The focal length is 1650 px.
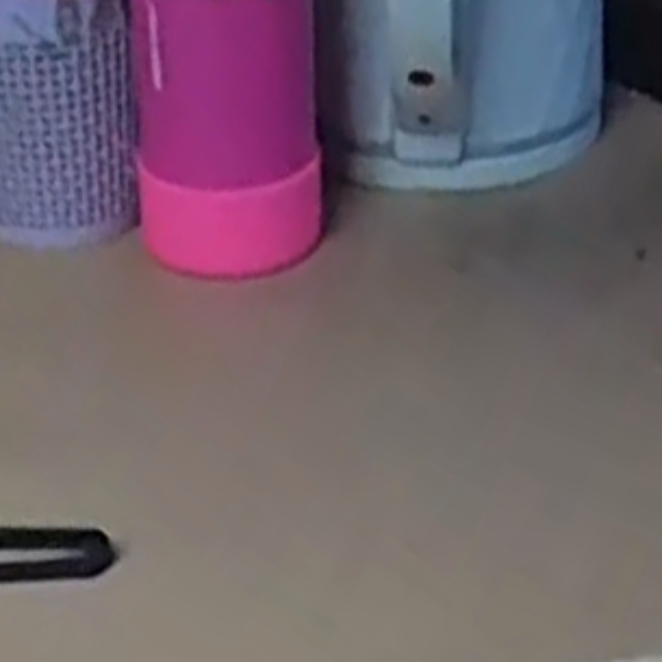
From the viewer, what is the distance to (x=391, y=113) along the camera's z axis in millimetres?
725

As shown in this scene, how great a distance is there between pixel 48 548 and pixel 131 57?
223mm

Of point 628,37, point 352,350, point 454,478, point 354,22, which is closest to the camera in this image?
point 454,478

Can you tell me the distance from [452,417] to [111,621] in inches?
6.11

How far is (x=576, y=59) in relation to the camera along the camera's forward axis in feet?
2.453

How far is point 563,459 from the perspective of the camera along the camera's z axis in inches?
22.72

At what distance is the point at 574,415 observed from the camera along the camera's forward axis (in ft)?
1.975

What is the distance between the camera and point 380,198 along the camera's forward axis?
2.471 ft

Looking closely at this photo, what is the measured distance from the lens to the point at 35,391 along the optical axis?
0.630m

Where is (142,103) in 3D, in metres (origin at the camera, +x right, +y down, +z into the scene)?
(-0.077, -0.093, 0.669)

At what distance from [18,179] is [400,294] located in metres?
0.169

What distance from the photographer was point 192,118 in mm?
666

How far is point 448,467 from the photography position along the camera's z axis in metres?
0.582

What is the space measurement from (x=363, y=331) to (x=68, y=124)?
0.493 feet

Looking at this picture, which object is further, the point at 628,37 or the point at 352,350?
the point at 628,37

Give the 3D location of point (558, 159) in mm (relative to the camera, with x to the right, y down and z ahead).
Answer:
(102, -77, 757)

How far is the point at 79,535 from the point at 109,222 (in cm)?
20.9

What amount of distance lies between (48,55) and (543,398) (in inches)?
9.40

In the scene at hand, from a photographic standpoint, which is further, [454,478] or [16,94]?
[16,94]

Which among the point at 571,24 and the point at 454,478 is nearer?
the point at 454,478

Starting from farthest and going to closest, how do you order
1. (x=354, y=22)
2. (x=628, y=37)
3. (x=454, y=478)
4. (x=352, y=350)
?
(x=628, y=37)
(x=354, y=22)
(x=352, y=350)
(x=454, y=478)

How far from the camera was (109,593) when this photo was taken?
524 mm

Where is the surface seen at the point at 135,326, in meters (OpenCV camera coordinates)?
(-0.080, -0.002, 0.670)
